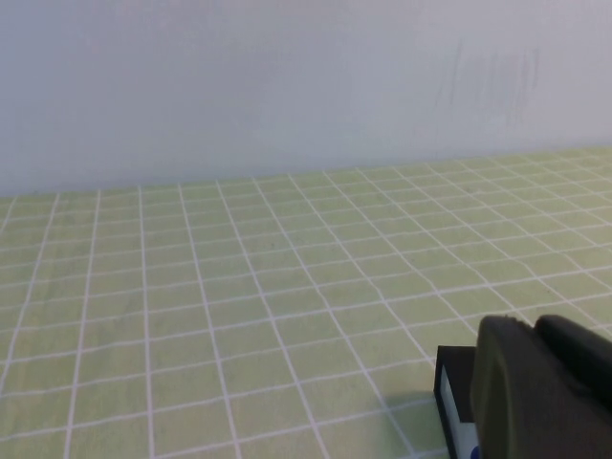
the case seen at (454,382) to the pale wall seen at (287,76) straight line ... 0.485 m
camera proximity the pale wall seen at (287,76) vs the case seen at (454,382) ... The case
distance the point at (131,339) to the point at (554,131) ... 0.688 m
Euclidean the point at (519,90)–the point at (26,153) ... 0.642 m
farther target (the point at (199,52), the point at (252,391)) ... The point at (199,52)
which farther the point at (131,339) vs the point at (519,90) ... The point at (519,90)
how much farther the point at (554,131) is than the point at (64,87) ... 0.206 m
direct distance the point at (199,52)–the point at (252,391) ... 0.431 m
